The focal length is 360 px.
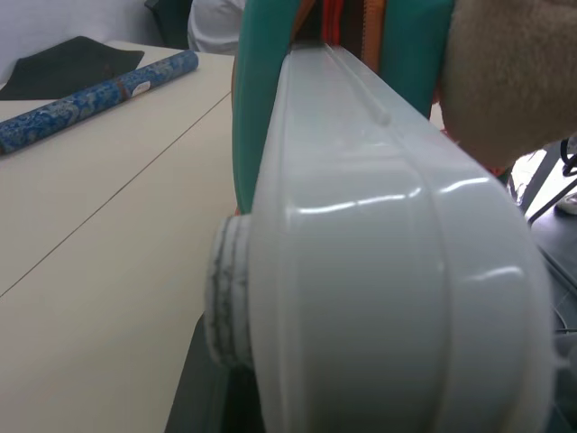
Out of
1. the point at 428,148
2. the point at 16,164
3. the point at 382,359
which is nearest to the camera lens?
the point at 382,359

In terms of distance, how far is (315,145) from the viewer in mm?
70

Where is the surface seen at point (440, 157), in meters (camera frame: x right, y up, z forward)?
(0.028, 0.011, 0.065)

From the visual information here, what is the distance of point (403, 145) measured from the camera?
0.070 meters

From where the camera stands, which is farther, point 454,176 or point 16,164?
point 16,164

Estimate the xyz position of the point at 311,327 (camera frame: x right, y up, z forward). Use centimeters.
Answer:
(0.3, -1.5, 4.9)

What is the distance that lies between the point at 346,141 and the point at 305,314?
3.8 cm

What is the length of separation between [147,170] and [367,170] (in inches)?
15.84

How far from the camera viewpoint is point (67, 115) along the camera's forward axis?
1.568ft

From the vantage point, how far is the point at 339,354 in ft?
0.158

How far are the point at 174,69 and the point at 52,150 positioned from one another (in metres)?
0.252

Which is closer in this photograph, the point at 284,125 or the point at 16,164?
the point at 284,125

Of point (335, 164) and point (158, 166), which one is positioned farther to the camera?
point (158, 166)

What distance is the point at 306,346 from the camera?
0.160ft

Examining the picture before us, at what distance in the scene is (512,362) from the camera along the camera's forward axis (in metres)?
0.048

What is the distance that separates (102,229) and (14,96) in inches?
14.31

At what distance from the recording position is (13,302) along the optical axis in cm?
27.7

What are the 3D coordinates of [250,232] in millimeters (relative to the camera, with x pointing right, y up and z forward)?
(-6, -2, 60)

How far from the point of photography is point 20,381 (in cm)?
23.3

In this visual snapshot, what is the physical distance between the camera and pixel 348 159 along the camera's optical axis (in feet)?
0.213

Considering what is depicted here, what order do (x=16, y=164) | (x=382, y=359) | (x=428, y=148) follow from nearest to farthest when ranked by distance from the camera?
1. (x=382, y=359)
2. (x=428, y=148)
3. (x=16, y=164)

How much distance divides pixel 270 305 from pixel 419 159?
38 mm

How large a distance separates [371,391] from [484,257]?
25 millimetres
